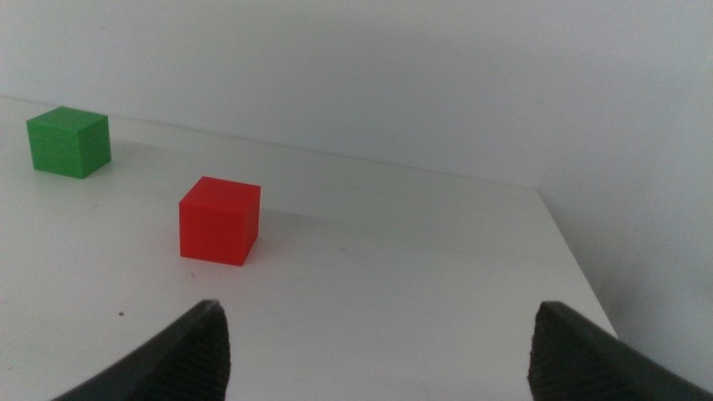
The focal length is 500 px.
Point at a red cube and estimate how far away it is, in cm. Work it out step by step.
Location: (218, 206)
Opposite edges: (211, 261), (225, 181)
Span in the image = √((225 − 211)² + (261 − 181)²) = 81 px
Actual span ≈ 6.8 cm
Depth = focal length × actual span / span in the image = 500 × 6.8 / 81 = 42.0 cm
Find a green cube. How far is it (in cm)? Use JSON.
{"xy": [68, 133], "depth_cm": 47.5}
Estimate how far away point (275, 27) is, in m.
0.59
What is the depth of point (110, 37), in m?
0.61
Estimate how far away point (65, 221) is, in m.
0.43
